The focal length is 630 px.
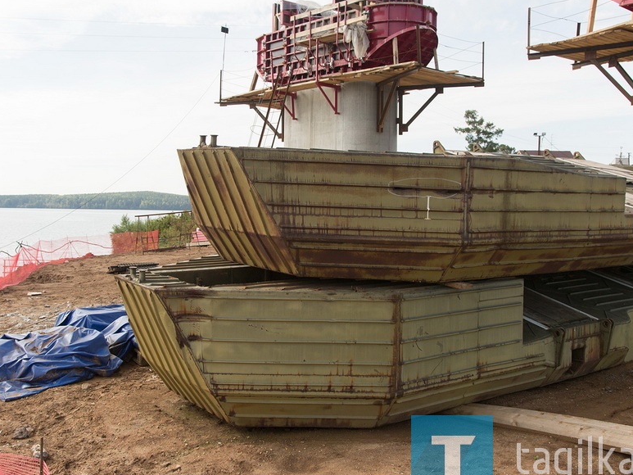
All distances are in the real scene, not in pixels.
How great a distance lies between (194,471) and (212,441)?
0.58 m

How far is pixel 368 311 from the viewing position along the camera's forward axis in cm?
534

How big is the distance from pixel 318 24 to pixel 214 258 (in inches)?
566

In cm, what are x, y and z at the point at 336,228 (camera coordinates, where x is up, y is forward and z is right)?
(8, 531, 16)

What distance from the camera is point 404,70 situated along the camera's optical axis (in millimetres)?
17440

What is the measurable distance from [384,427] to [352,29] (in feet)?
48.0

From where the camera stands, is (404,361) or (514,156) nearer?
(404,361)

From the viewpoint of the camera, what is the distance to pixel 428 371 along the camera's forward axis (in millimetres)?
5610

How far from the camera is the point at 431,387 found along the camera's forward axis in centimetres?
566

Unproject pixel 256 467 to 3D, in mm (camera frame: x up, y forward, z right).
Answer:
(-1822, 5042, -476)

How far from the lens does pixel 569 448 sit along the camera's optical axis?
5411 millimetres

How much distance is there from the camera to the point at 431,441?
552 centimetres

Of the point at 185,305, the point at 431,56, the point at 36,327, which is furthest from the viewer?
the point at 431,56

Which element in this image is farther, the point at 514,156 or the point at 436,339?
the point at 514,156

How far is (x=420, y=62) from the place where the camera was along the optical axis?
17.0 meters

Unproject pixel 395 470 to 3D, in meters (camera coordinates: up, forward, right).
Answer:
(-1.78, 4.89, 0.60)

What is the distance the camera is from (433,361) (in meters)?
5.64

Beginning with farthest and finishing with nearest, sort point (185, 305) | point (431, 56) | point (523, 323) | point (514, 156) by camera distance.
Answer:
1. point (431, 56)
2. point (514, 156)
3. point (523, 323)
4. point (185, 305)

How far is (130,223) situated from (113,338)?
20.8 m

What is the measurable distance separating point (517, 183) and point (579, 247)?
1.31 m

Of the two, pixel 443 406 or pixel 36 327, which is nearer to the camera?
pixel 443 406

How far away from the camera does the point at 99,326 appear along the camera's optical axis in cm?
929

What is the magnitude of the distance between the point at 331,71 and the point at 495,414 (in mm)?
14989
